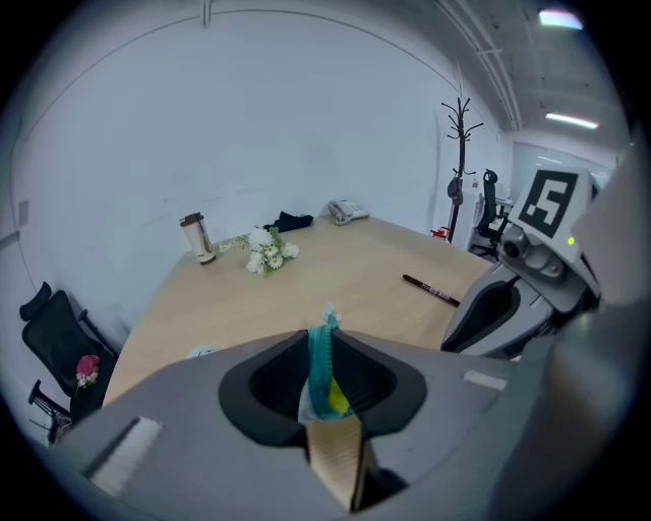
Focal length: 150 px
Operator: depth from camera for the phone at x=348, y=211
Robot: 76.3 centimetres
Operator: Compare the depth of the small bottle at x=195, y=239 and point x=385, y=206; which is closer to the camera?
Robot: the small bottle at x=195, y=239
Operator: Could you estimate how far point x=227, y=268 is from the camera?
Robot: 45.7 centimetres
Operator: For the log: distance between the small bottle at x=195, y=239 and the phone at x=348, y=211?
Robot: 67.9 centimetres
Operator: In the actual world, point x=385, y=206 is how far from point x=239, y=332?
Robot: 115.6 centimetres
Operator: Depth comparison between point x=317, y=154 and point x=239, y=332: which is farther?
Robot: point x=317, y=154
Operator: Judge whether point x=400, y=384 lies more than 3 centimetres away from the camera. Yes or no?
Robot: yes
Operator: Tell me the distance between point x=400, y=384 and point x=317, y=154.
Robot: 92.8 centimetres
